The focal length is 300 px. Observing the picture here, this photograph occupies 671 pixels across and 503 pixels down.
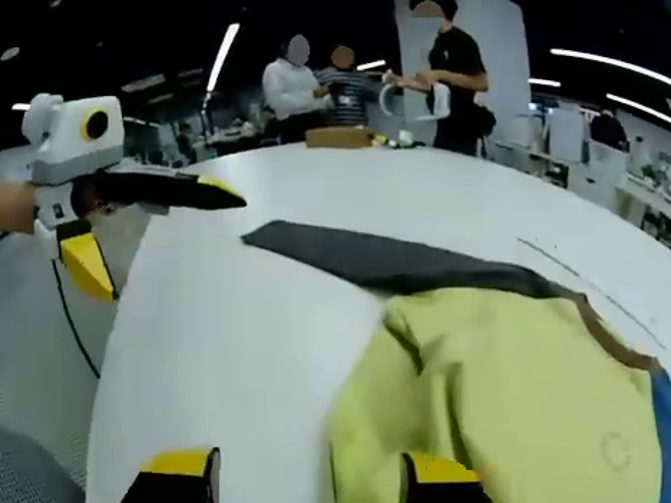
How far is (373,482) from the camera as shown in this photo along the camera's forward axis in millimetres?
121

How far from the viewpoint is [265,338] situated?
247mm

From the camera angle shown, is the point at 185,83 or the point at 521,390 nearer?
the point at 521,390

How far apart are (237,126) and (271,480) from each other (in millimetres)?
5422

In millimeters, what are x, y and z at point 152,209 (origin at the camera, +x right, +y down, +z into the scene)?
(-159, -43, 234)

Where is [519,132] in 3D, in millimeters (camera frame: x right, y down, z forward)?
(1585, -1093, 2140)

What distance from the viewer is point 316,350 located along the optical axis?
231mm

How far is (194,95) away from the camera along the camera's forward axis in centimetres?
439.7

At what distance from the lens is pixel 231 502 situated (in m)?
0.12

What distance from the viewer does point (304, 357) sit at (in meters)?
0.22

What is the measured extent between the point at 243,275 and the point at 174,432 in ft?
0.69

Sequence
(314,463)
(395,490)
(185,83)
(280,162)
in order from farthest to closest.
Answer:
1. (185,83)
2. (280,162)
3. (314,463)
4. (395,490)

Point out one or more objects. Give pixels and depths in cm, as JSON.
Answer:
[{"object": "grey strip", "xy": [389, 261], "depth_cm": 34.6}, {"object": "garment", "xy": [518, 416], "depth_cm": 15.5}]

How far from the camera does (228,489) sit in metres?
0.13

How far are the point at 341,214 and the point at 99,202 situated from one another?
14.66 inches

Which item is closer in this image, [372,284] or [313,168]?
[372,284]

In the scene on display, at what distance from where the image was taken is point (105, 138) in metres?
0.18

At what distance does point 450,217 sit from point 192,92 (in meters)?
5.43
